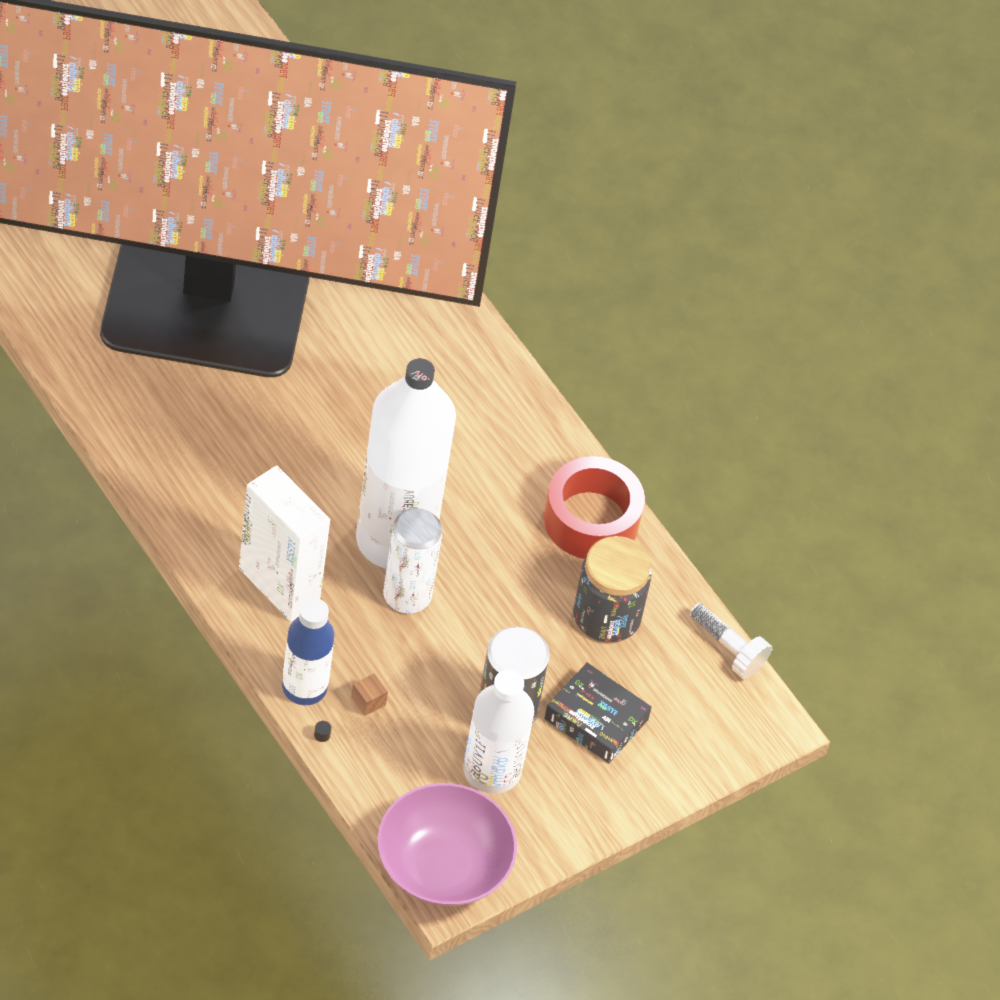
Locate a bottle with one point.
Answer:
[499,735]

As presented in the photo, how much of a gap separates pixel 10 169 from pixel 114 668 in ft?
3.177

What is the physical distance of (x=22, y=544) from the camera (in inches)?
222.84

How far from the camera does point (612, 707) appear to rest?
4665 mm

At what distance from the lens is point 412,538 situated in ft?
15.209

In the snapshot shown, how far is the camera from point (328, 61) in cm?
457.2

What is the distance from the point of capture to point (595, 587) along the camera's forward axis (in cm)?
467.6

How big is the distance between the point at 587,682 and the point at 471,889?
280 mm

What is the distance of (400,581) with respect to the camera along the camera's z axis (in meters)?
4.690

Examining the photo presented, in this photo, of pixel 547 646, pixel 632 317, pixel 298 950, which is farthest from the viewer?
pixel 632 317

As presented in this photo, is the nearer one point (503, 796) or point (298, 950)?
point (503, 796)

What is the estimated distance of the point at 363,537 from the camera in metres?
4.758

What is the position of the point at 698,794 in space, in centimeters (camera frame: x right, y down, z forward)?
(21.2, 31.5, 464.7)

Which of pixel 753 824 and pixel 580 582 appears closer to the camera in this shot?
pixel 580 582

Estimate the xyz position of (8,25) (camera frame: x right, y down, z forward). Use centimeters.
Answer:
(-52.0, -50.2, 459.7)

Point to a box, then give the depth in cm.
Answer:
[283, 542], 462.5 cm

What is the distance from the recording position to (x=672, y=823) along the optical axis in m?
4.625

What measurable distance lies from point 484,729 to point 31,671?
1175 mm

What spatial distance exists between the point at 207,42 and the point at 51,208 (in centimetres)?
36.1
